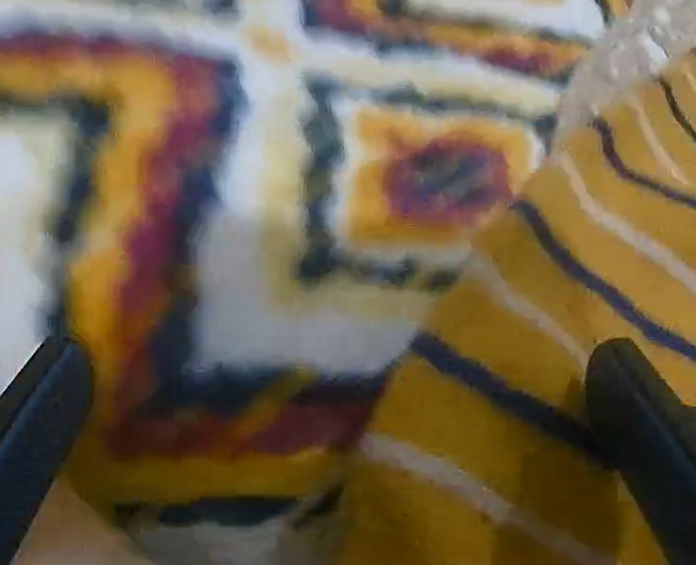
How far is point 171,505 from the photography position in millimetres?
120

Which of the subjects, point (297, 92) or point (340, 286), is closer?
point (340, 286)

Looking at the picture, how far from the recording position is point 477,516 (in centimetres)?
10.8

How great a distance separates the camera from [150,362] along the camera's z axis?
12.1 centimetres

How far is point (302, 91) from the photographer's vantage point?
0.158 meters

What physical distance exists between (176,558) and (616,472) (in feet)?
0.303

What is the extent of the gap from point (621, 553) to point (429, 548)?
36 mm

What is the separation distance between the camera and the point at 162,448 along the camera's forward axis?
4.70 inches

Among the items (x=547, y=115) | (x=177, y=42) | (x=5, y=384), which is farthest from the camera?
(x=547, y=115)

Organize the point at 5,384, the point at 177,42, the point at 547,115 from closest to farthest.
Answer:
the point at 5,384, the point at 177,42, the point at 547,115

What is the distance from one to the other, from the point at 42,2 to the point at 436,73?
12.1 centimetres

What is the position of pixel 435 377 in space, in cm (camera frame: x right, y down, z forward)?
(1.8, 2.0, 12.5)

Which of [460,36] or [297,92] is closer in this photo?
[297,92]

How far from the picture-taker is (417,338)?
13.3 centimetres

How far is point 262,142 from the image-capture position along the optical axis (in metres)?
0.145

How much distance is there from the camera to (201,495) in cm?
12.0

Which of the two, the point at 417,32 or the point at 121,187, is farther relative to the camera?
the point at 417,32

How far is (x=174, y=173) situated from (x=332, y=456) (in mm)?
71

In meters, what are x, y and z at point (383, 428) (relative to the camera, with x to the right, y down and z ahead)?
(0.007, 0.030, 0.121)

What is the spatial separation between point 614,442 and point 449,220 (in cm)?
7.3

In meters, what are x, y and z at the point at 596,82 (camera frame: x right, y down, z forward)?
(0.084, -0.064, 0.185)

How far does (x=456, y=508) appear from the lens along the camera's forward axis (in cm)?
10.9

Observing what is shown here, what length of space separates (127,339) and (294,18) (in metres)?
0.111
